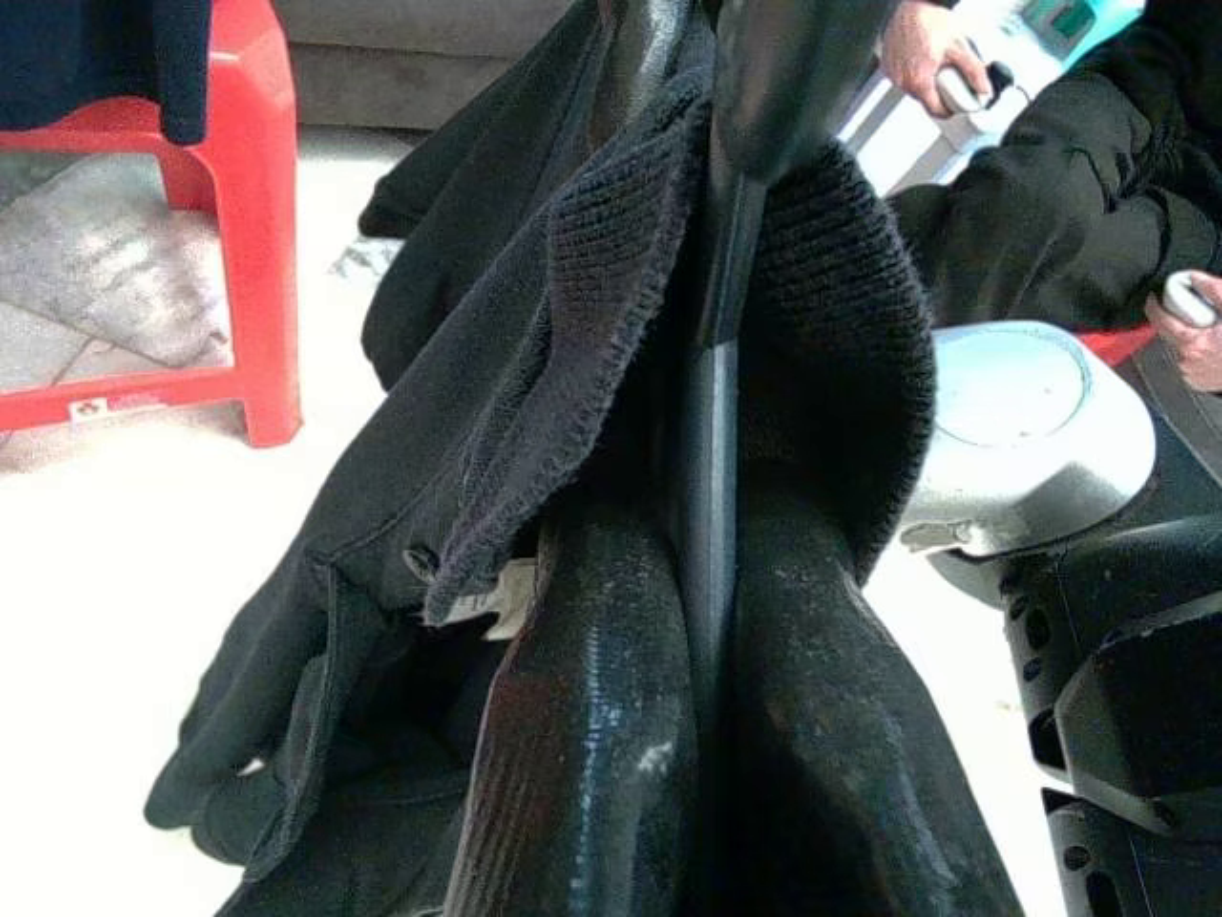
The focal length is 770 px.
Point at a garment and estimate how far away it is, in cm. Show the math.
Pixel: (1066, 220)
Edge pixels: (1034, 101), (1165, 275)
Size in pixels = √((1165 − 1034)² + (275 − 101)²) = 218 px
True size ≈ 22.1 cm
Depth = focal length × true size ÷ size in pixels = 770 × 22.1 ÷ 218 = 78.1 cm
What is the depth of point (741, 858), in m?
0.06
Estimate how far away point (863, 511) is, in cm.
7.9
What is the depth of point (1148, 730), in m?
0.20
